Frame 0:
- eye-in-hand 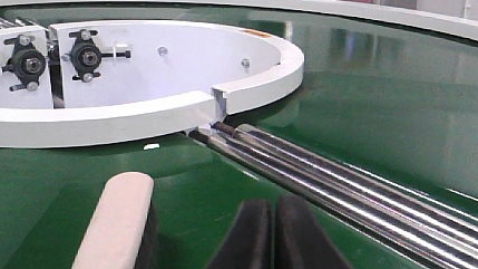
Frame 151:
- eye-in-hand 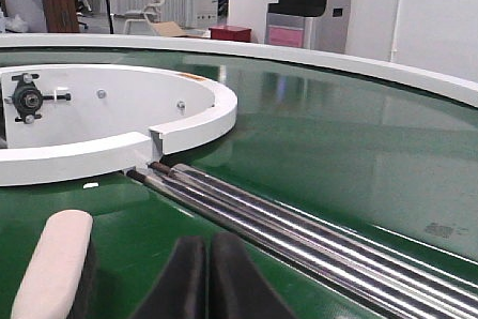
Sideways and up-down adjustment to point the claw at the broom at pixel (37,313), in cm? Left 9.4 centimetres, down 13.3 centimetres.
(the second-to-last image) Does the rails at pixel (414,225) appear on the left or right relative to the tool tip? Right.
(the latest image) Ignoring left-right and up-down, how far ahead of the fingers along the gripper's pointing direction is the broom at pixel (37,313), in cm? 15.2 centimetres.
